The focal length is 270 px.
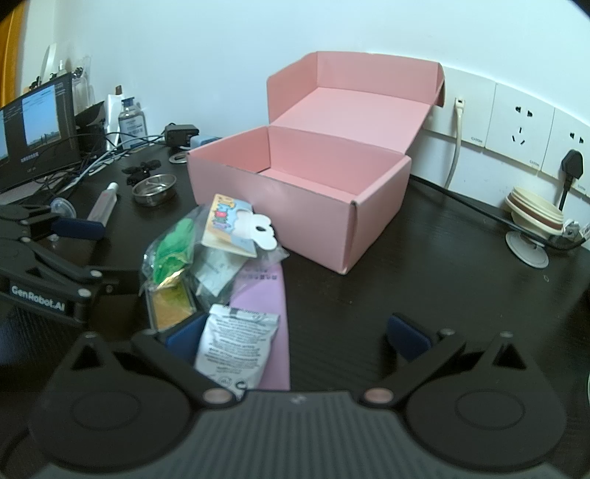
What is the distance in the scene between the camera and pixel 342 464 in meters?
0.038

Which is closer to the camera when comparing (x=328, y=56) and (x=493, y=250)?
(x=493, y=250)

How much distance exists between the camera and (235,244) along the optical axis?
152 mm

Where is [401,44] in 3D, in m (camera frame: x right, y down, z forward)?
(0.131, -0.259, 0.251)

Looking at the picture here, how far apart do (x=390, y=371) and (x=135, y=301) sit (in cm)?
17.2

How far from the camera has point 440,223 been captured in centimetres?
24.9

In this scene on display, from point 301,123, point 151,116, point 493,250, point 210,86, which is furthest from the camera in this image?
point 151,116

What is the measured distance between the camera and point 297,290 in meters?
0.182

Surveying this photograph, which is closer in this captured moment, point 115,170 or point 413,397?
point 413,397

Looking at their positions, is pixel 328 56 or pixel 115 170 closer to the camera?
pixel 328 56

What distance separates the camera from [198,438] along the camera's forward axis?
0.139ft

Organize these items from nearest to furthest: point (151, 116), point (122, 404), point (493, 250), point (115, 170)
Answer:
point (122, 404) → point (493, 250) → point (115, 170) → point (151, 116)

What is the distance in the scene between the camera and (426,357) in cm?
7.1

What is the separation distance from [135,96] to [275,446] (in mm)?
789

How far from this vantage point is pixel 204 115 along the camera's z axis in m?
0.474

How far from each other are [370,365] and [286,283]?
0.263 ft

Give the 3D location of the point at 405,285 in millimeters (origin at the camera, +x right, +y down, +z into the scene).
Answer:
(78, 24, 185)

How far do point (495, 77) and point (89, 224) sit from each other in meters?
0.472

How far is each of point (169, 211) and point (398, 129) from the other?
0.832 ft

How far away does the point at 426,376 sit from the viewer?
0.204ft

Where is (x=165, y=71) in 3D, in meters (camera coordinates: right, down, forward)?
(-0.288, -0.395, 0.453)

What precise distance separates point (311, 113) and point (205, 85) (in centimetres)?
27.6

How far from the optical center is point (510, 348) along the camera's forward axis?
0.220 feet
